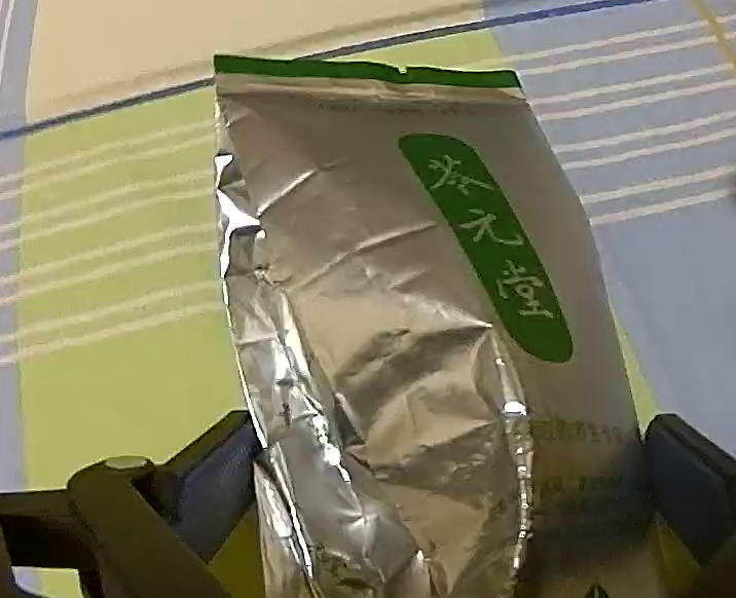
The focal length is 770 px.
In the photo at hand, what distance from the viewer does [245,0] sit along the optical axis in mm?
226

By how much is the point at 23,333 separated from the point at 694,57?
0.667 ft

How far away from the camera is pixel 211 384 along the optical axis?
6.89 inches

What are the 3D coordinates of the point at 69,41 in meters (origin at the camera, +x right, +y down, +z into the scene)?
(-0.099, -0.081, 0.226)

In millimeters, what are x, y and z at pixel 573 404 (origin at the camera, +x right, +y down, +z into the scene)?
(35, 18, 128)

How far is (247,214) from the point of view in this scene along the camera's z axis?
152 mm

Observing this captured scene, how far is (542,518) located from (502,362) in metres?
0.027

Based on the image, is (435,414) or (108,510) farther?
(435,414)

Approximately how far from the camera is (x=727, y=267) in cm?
17.6

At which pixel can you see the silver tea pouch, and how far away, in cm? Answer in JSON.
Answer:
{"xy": [416, 309], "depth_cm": 13.4}

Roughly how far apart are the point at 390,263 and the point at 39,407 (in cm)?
9.9

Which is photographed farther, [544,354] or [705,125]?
[705,125]

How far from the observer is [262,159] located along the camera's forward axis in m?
0.157

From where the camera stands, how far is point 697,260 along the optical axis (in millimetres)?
177

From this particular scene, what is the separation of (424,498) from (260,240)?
5.9cm

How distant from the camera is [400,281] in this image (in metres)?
0.137

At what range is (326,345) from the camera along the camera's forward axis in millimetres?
135

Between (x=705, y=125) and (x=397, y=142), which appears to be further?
(x=705, y=125)
